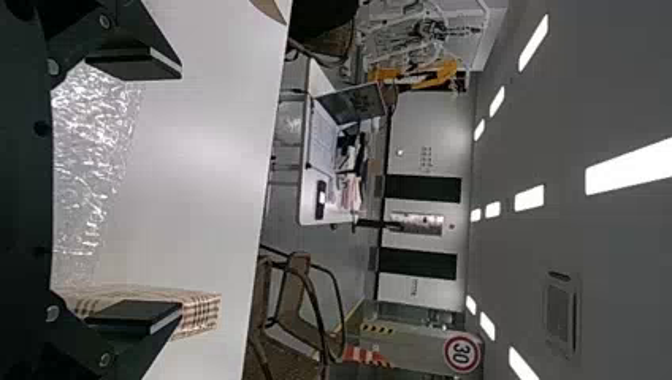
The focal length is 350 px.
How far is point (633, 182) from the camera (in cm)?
259.5
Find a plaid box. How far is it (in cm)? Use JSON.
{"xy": [87, 300], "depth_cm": 23.0}
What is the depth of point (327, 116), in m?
1.38
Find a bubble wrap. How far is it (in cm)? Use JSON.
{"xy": [94, 100], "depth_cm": 26.7}
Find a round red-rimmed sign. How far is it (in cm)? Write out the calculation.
Location: (460, 347)
Endpoints: (444, 354), (481, 354)
Size in the image = 481 - 444 = 37 px
Physical size ≈ 45.0 cm
Distance from the camera = focal length · physical size / size in the image = 350 · 45.0 / 37 = 425.7 cm
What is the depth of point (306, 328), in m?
1.94
